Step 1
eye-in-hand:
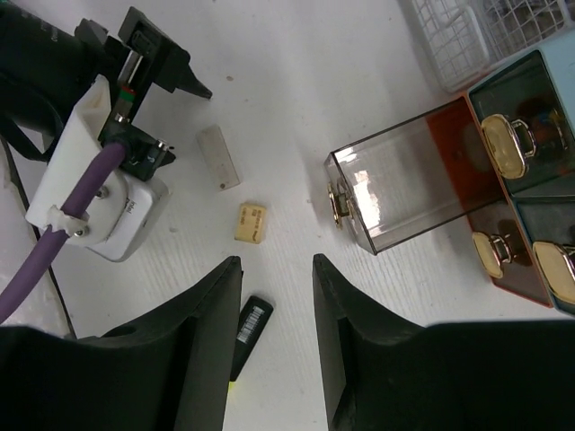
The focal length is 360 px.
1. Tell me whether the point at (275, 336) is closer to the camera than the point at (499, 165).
Nope.
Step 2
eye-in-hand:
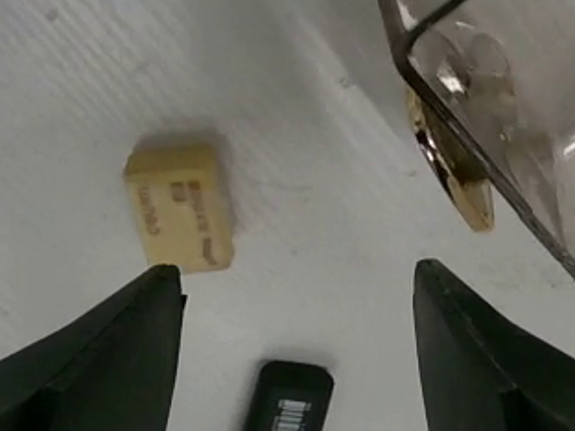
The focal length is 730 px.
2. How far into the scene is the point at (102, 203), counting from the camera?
Roughly 20.0 cm.
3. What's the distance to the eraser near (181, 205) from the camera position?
Roughly 18.5 cm.
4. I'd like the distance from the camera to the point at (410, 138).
Roughly 18.9 cm.
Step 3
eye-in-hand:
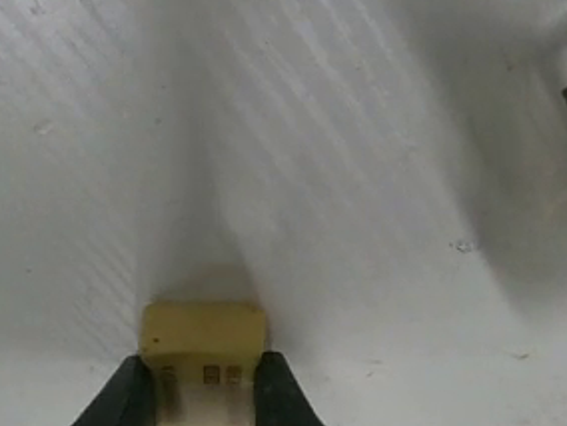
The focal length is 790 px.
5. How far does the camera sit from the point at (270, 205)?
Roughly 12.9 cm.
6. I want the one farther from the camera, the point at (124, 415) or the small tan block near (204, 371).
The small tan block near (204, 371).
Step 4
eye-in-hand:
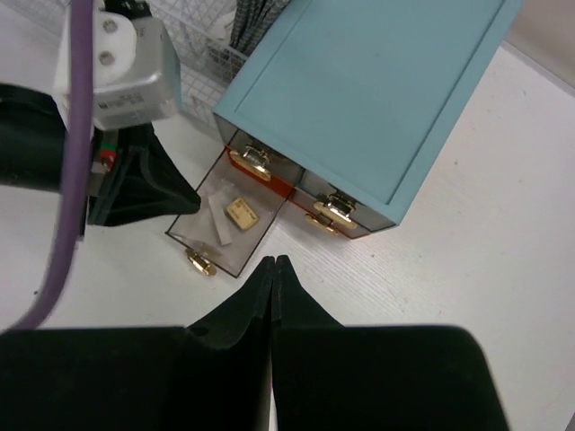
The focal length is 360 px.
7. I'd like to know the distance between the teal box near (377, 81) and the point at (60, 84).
Roughly 21.5 cm.
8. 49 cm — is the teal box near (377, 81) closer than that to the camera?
Yep.
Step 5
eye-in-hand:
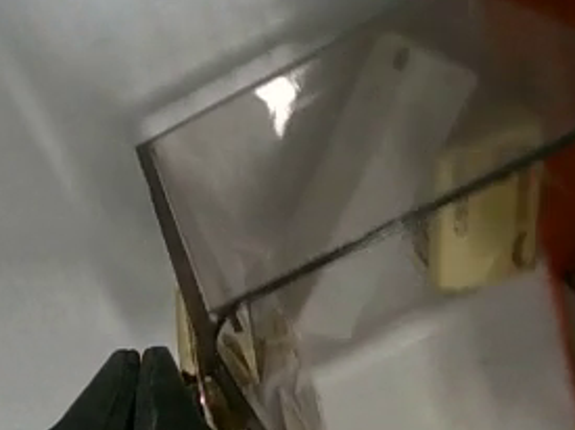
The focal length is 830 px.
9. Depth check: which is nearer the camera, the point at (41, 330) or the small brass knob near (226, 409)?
The small brass knob near (226, 409).
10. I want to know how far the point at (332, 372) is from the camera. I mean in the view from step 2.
Roughly 23.8 cm.
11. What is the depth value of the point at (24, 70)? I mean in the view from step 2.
Roughly 17.8 cm.
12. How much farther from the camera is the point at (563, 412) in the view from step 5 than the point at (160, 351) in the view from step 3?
9.7 cm.
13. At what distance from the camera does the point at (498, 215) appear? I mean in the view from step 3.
Roughly 13.1 cm.
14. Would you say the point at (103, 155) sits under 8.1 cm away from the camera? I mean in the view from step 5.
Nope.
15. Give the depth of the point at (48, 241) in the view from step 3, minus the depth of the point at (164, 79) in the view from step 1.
-5.0 cm.
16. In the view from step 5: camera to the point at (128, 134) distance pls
Roughly 15.8 cm.
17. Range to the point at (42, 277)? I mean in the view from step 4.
Roughly 37.6 cm.
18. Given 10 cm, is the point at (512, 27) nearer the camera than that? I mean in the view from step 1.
Nope.
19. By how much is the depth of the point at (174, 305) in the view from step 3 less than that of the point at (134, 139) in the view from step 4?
5.6 cm.
